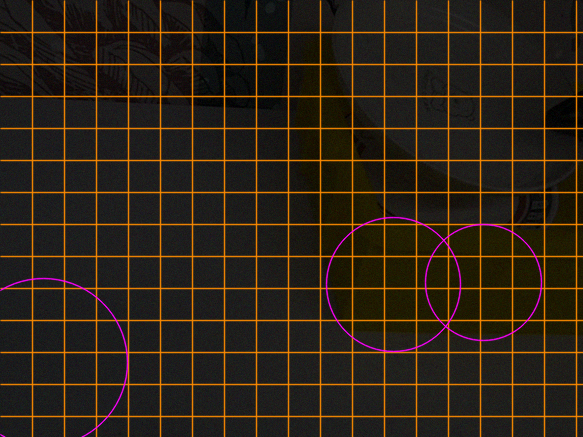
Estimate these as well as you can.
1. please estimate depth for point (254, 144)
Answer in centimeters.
54 centimetres
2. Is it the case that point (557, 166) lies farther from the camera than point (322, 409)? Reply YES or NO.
YES
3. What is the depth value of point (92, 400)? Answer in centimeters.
32 centimetres
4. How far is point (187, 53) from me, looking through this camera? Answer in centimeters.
56 centimetres
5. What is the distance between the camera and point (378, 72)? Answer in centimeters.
42 centimetres
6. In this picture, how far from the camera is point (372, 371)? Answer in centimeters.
37 centimetres
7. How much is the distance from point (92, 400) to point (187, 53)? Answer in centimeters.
34 centimetres
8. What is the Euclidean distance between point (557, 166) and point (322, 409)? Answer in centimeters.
23 centimetres
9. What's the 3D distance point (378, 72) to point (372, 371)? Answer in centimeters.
20 centimetres
